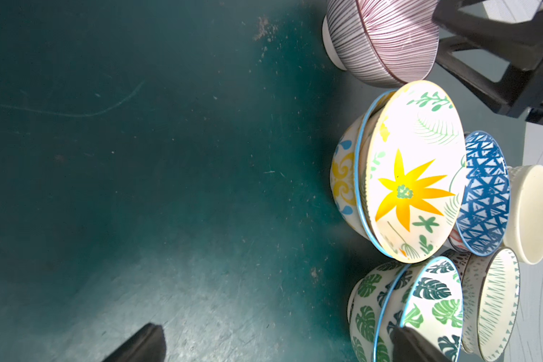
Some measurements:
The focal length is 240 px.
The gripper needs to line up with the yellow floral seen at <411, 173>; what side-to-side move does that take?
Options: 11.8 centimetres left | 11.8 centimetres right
11.8 centimetres right
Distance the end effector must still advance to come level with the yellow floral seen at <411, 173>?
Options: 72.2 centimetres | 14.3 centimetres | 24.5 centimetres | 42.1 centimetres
14.3 centimetres
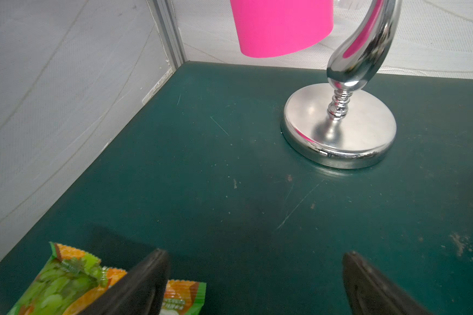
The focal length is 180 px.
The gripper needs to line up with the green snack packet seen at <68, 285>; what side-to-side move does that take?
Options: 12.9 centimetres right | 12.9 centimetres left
12.9 centimetres left
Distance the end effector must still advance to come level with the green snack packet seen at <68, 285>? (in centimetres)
1.2 centimetres
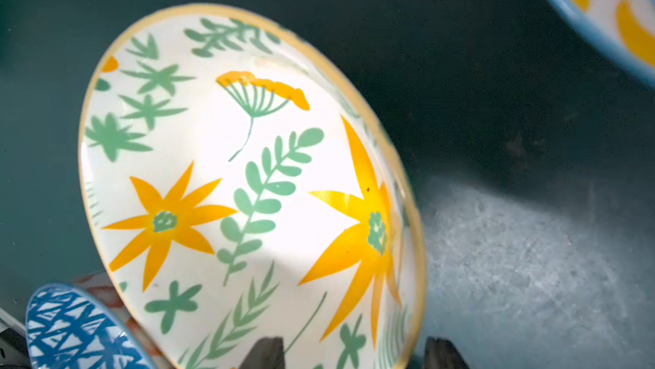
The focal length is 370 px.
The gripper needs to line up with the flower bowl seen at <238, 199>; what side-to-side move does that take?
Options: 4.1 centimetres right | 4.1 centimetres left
4.1 centimetres left
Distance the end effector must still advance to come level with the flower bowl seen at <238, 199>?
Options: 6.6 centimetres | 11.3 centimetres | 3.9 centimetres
6.6 centimetres
